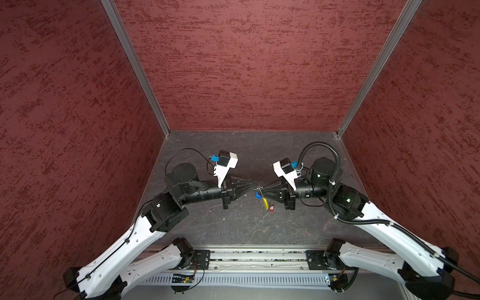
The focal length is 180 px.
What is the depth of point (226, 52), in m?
0.86
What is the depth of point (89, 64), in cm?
64.7
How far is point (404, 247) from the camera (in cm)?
42.0
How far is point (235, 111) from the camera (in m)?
1.13
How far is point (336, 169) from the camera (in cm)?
45.8
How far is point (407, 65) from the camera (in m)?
0.76
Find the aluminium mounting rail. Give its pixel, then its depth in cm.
(222, 260), 76.7 cm
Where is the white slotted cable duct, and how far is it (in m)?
(201, 280), 0.698 m
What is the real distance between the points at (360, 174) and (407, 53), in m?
0.63
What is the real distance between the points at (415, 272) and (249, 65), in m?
0.93
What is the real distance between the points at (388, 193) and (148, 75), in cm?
133.9
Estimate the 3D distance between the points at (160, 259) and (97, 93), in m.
0.64
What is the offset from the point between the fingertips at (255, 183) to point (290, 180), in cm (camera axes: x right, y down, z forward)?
9.4, -1.2, -2.3
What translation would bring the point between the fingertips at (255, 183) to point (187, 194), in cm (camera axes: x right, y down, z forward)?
-16.9, 1.2, -7.9
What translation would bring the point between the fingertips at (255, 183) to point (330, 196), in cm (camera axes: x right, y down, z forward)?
19.9, 2.9, -3.2
